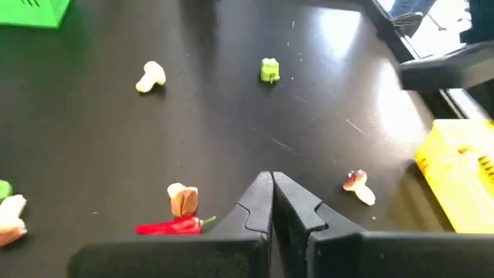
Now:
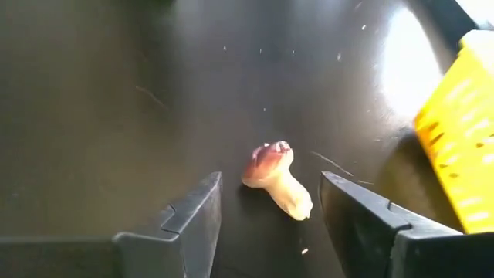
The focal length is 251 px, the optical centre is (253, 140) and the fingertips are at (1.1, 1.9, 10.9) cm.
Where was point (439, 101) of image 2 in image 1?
[425, 149]
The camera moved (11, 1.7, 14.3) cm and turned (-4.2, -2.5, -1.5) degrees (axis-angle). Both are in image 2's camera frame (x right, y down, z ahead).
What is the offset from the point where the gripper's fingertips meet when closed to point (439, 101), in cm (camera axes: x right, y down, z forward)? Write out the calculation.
Match in image 1: (425, 149)
Lens distortion: small
With the camera's turn undone = (425, 149) rotated by (4.2, 2.5, 1.5) degrees = (441, 135)
Parallax in y = 135 - 101 = 34 px
Pixels from centre = 135 - 140 = -5 px
Depth = (focal length × move down - pixels from centre × move ahead) / parallax = (251 × 1.7 - (-5) × 14.3) / 34 = (426.7 - (-71.5)) / 34 = 498.2 / 34 = 14.7 cm
Right of the camera ≈ 11.1 cm
Down from the camera ≈ -2.3 cm
From the fingertips = (right, down, depth) - fingertips = (11.1, -2.3, 14.7) - (1.1, 1.9, 10.9) = (10.0, -4.2, 3.8) cm
Is that point where the fingertips would close? no
